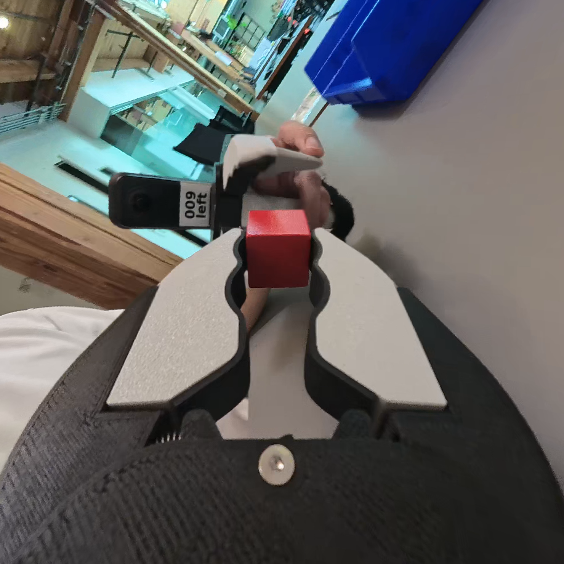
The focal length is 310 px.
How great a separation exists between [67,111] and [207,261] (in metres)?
6.106

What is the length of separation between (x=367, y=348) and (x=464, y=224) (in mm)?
187

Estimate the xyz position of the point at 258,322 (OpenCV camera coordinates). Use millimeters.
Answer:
(-32, 52, 420)

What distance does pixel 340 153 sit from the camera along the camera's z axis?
455 mm

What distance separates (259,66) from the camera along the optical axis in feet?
15.226

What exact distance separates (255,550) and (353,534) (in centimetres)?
1.4

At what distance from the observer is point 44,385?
32.8 cm

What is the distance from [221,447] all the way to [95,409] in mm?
29

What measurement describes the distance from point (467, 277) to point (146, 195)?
242 mm

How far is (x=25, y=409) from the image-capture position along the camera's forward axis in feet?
1.012

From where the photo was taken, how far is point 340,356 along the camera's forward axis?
0.075m

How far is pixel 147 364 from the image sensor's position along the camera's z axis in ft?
0.236

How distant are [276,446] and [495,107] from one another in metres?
0.307

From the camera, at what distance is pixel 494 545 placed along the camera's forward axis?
0.152 feet

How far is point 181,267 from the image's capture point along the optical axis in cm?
10.2

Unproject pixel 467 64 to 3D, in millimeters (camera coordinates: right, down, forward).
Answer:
(189, -223, 295)

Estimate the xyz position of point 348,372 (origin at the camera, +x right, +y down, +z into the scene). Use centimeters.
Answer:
(1.5, 2.0, 7.2)

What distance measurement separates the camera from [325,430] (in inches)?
9.49
